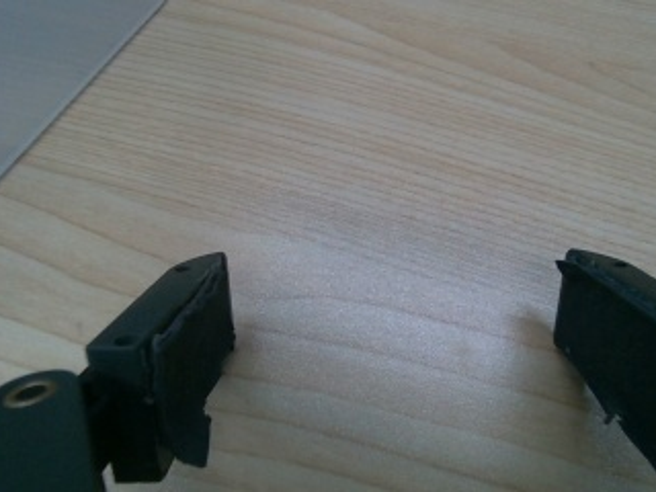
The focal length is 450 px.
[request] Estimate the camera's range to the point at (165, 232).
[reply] 4.7 inches.
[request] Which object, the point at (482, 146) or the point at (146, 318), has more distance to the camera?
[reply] The point at (482, 146).
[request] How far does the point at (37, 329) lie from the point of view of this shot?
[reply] 4.3 inches.
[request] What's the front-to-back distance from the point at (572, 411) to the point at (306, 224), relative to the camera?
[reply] 1.1 inches.
